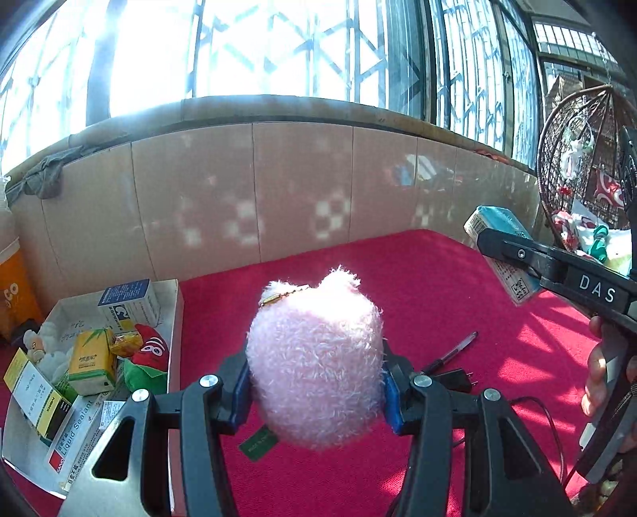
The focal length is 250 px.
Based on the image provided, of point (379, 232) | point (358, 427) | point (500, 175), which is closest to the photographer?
point (358, 427)

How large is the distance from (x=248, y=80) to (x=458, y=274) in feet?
2.18

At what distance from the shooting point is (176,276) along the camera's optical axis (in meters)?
0.38

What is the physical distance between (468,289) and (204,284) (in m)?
0.45

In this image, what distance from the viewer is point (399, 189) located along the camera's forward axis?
538 mm

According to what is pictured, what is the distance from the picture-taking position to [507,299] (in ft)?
1.08

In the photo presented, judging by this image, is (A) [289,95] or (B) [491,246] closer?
(B) [491,246]

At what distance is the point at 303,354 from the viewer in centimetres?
8.3

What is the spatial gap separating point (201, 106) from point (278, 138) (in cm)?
14.9

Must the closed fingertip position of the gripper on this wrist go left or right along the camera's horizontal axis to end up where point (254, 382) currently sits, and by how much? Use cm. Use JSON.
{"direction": "left", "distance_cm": 2.3}

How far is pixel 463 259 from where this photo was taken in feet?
1.50

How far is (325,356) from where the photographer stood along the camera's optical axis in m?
0.08

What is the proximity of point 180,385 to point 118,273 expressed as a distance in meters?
0.25

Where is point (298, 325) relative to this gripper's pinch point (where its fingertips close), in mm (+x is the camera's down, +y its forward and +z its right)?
(-14, -40, -6)

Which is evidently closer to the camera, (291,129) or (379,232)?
(291,129)

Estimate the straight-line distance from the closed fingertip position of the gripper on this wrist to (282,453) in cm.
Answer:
12.4

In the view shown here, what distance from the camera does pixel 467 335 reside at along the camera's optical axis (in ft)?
0.89

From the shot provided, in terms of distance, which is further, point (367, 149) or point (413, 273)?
point (367, 149)

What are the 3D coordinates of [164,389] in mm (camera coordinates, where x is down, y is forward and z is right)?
(110, 171, -137)

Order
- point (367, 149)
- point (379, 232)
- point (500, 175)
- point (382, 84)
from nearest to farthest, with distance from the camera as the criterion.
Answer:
point (367, 149) < point (379, 232) < point (382, 84) < point (500, 175)

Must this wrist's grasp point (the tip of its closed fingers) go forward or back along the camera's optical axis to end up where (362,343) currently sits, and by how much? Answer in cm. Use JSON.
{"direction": "back", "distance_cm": 4.3}

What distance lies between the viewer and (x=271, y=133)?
14.03 inches

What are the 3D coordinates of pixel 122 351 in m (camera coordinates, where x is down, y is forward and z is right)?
(0.084, 0.180, -0.195)

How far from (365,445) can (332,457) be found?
30 mm

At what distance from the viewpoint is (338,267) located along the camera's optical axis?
431 millimetres

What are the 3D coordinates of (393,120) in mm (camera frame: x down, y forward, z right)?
(-363, 497, 189)

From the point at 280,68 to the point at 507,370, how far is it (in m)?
0.78
